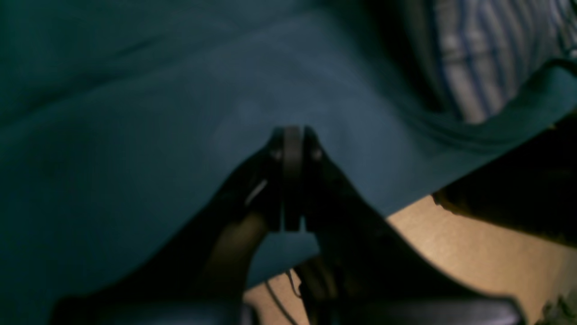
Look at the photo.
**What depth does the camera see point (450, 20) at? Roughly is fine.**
16 cm

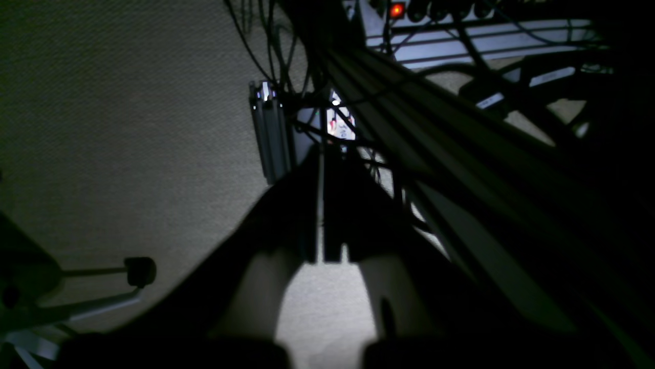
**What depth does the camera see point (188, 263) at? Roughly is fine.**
78 cm

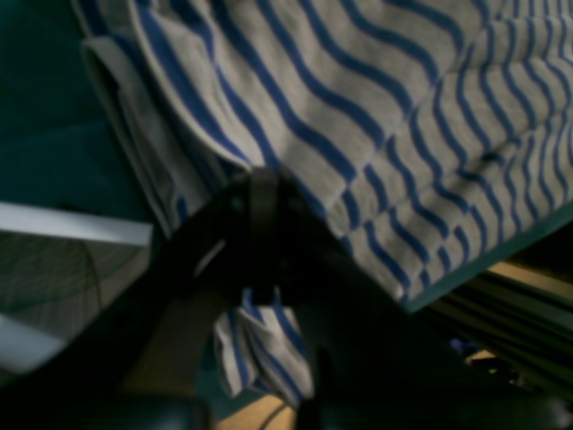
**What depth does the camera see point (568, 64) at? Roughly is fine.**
22 cm

